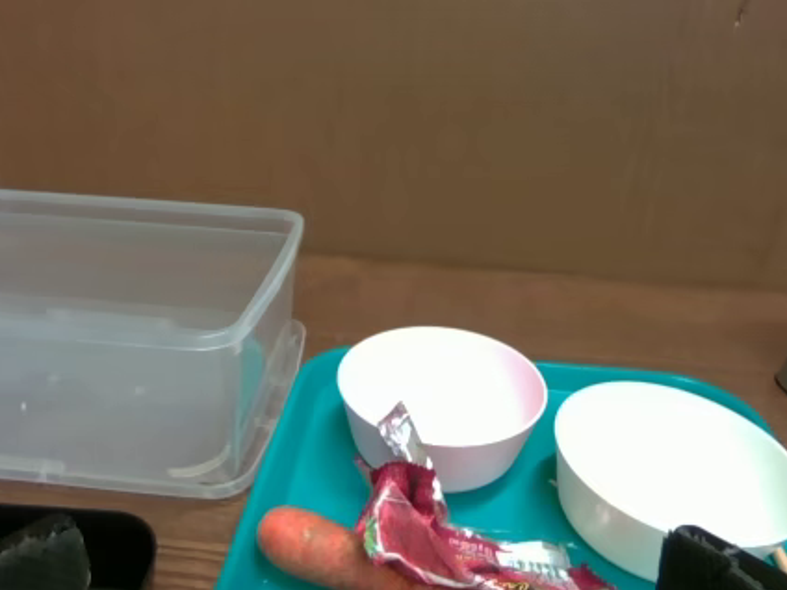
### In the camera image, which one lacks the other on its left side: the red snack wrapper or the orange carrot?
the orange carrot

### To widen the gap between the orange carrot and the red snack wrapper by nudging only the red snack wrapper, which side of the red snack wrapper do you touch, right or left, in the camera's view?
left

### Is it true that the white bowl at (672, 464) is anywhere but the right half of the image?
no

